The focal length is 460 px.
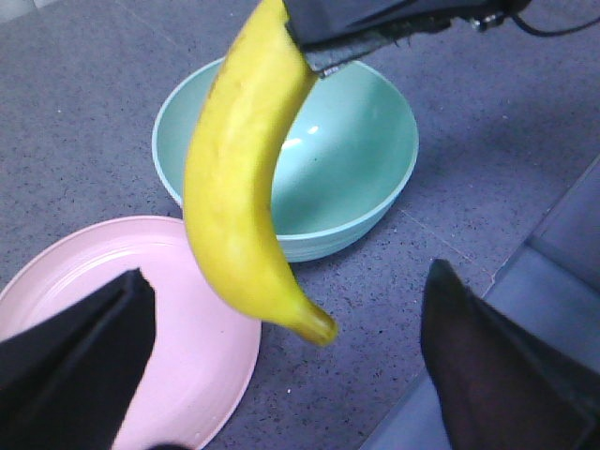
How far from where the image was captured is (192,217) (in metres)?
0.194

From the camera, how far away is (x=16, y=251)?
395mm

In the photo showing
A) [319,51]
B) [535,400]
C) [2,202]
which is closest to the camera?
[535,400]

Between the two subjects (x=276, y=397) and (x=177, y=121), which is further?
(x=177, y=121)

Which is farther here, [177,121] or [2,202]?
[2,202]

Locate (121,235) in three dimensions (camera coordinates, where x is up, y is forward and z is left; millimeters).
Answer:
(-26, 383, 149)

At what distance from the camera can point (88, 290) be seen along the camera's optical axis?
367 mm

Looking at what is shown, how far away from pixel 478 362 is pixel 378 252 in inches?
12.00

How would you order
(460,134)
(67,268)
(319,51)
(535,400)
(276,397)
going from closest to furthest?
(535,400), (319,51), (276,397), (67,268), (460,134)

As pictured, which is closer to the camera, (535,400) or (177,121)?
(535,400)

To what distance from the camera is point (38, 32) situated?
0.587 m

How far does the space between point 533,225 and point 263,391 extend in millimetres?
270

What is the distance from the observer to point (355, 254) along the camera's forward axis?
39.1 centimetres

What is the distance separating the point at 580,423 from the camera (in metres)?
0.063

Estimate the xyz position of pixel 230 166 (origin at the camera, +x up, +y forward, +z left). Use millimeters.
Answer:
(15, 186, 29)

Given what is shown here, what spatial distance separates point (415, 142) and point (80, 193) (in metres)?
0.307

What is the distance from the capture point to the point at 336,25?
168 mm

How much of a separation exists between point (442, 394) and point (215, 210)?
0.115 metres

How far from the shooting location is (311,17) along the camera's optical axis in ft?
0.553

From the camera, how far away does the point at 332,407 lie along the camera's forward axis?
0.319 m

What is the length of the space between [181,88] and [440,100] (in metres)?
0.282

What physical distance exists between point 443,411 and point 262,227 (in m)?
0.109

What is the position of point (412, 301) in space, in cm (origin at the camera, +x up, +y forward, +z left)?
(-7.7, 36.5, -8.9)
